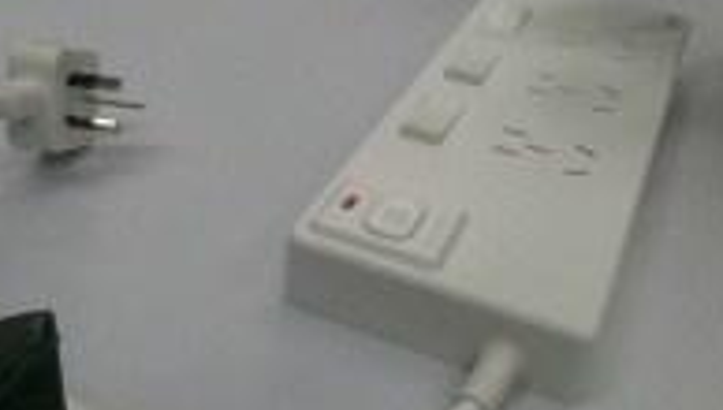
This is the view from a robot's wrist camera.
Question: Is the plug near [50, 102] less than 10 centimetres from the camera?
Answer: no

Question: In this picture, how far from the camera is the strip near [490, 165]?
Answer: ~26 centimetres

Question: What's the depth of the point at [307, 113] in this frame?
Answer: ~32 centimetres

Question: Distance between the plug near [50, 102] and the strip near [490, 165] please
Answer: ~14 centimetres

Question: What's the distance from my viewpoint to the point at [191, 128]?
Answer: ~31 centimetres

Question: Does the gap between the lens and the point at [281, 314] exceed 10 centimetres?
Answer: yes

